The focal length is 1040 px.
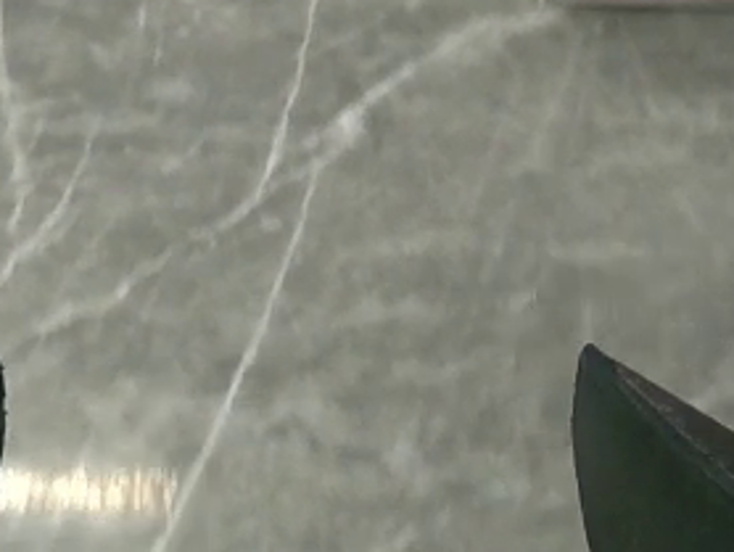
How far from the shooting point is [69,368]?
406 mm

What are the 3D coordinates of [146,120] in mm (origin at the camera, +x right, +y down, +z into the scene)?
(-95, -67, 440)

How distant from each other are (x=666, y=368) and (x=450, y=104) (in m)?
0.14

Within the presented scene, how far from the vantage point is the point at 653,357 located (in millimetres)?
409

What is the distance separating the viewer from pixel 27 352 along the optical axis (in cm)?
40.8

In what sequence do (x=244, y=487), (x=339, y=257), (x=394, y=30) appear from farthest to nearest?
1. (x=394, y=30)
2. (x=339, y=257)
3. (x=244, y=487)

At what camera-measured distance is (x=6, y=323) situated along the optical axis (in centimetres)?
41.1

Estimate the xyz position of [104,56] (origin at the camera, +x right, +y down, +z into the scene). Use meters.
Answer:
(-0.116, -0.097, 0.449)

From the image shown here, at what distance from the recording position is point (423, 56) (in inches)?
17.71

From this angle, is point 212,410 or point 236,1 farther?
point 236,1

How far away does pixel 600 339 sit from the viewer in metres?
0.41

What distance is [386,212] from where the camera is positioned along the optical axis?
0.43 metres

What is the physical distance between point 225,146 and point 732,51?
0.22 metres

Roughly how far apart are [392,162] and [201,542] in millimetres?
170

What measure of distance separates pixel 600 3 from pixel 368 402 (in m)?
0.20

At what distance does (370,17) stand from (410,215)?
9.5 cm

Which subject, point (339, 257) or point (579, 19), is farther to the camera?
point (579, 19)

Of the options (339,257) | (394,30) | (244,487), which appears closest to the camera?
(244,487)

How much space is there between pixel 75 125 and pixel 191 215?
6.7 centimetres

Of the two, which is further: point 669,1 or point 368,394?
point 669,1

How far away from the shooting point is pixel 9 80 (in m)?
0.45

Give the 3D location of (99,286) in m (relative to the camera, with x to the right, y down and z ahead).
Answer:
(-0.109, 0.004, 0.416)

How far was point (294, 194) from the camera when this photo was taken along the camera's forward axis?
1.409 ft
